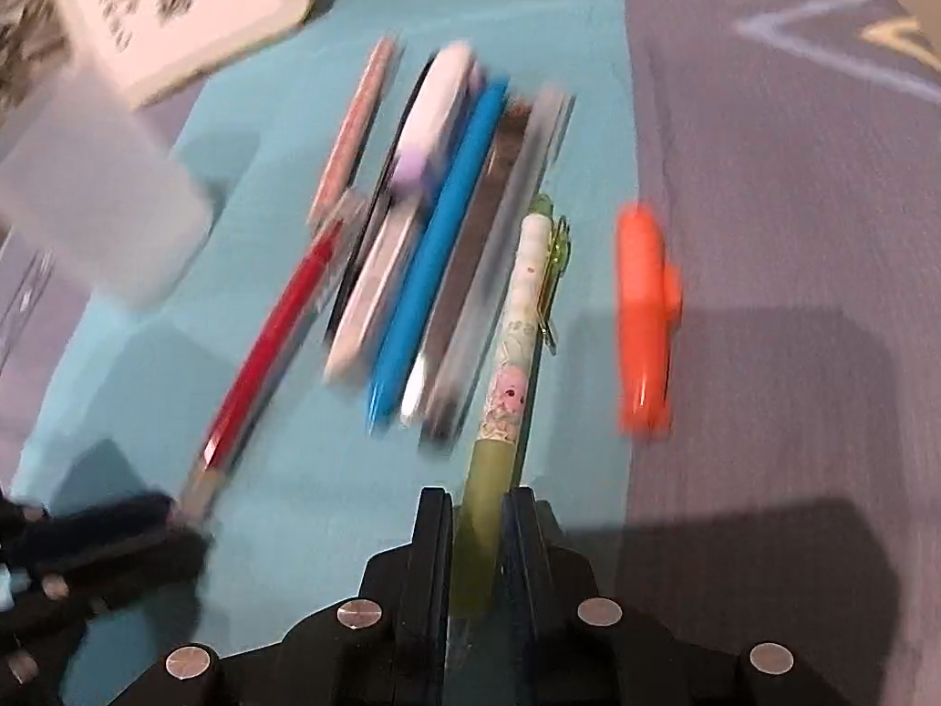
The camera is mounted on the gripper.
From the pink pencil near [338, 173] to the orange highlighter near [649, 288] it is 5.1 in.
